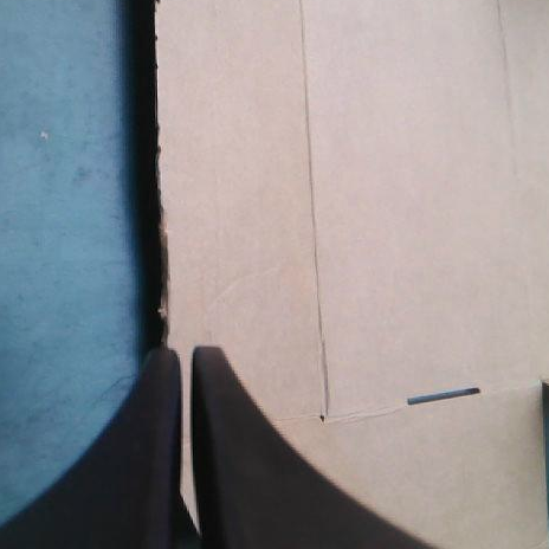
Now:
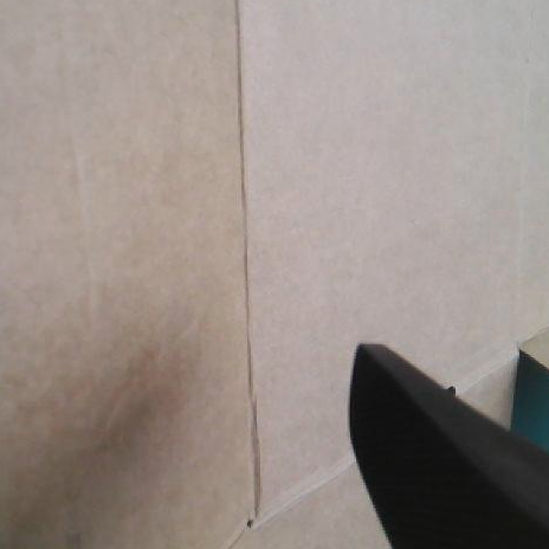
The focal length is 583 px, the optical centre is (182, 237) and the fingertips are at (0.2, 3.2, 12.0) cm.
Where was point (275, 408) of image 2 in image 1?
[338, 351]
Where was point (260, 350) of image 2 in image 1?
[327, 312]
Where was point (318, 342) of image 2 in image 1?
[366, 320]
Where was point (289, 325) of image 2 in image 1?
[344, 302]
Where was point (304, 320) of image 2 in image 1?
[354, 301]
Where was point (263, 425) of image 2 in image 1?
[330, 358]
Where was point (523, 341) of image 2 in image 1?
[548, 377]
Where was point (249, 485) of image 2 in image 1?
[321, 393]
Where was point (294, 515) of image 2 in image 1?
[353, 427]
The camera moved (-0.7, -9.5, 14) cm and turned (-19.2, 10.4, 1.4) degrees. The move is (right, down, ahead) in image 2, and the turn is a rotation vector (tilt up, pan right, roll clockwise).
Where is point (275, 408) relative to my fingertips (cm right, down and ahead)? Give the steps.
In image 1: (338, 351)
Lens distortion: small
Corrected for the turn = (338, 351) rotated by (19.2, -10.4, -1.4) degrees = (227, 150)
Shift in y = 150 - 408 = -258 px
Pixels from centre = 150 - 237 = -87 px
Depth = (focal length * move down - pixels from centre * move ahead) / shift = (583 * (-9.5) - (-87) * 14) / (-258) = (-5538.5 - (-1218)) / (-258) = -4320.5 / (-258) = 16.7 cm
Right of the camera = (x - centre x) * depth / focal length = (275 - 182) * 16.7 / 583 = 2.7 cm
Down from the camera = (y - centre y) * depth / focal length = (408 - 237) * 16.7 / 583 = 4.9 cm
From the fingertips = (right, down, depth) - fingertips = (2.7, 4.9, 16.7) - (0.2, 3.2, 12.0) = (2.5, 1.7, 4.7) cm
Would closing now pinch that exact spot? no
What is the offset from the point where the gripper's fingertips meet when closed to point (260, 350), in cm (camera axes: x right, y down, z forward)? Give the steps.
In image 1: (327, 312)
Lens distortion: small
Corrected for the turn = (327, 312) rotated by (19.2, -10.4, -1.4) degrees = (218, 112)
Shift in y = 112 - 350 = -238 px
Pixels from centre = 112 - 237 = -125 px
Depth = (focal length * move down - pixels from centre * move ahead) / shift = (583 * (-9.5) - (-125) * 14) / (-238) = (-5538.5 - (-1750)) / (-238) = -3788.5 / (-238) = 15.9 cm
Right of the camera = (x - centre x) * depth / focal length = (260 - 182) * 15.9 / 583 = 2.1 cm
Down from the camera = (y - centre y) * depth / focal length = (350 - 237) * 15.9 / 583 = 3.1 cm
From the fingertips = (right, down, depth) - fingertips = (2.1, 3.1, 15.9) - (0.2, 3.2, 12.0) = (1.9, -0.1, 3.9) cm
Would closing now pinch that exact spot? no
